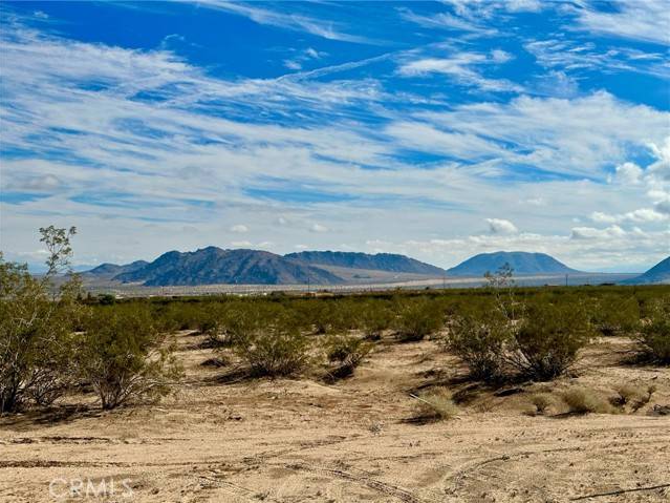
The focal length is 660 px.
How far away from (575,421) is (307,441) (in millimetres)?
5183

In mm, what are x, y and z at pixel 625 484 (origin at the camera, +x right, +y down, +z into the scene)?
(3743, 3001, 8448)

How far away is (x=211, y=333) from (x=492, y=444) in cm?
1915

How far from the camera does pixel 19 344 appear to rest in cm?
1375

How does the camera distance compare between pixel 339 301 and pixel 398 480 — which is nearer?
pixel 398 480

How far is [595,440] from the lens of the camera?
10.7 m

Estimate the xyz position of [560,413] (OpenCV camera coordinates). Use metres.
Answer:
(4.68, 3.35, 13.60)

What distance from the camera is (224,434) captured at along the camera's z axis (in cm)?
1237

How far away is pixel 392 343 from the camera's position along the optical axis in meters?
27.9

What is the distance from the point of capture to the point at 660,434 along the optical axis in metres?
11.0

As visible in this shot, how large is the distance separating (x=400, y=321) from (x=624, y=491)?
856 inches

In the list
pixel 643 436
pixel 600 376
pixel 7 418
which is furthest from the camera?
pixel 600 376

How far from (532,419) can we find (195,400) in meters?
7.81

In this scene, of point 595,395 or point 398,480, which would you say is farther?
point 595,395

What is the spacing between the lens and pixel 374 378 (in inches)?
753

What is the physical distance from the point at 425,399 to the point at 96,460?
694 cm

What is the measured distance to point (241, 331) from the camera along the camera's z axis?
2070cm

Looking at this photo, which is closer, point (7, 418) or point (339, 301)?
point (7, 418)

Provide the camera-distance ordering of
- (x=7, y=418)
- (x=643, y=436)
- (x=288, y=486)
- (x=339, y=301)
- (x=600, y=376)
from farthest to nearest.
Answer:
(x=339, y=301) > (x=600, y=376) > (x=7, y=418) > (x=643, y=436) > (x=288, y=486)

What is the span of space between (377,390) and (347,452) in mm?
7065

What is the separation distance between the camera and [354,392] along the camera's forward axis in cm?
1723

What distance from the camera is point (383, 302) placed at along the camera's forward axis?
4344 cm

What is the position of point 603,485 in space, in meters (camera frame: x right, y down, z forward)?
(3.47, 3.03, 8.48)
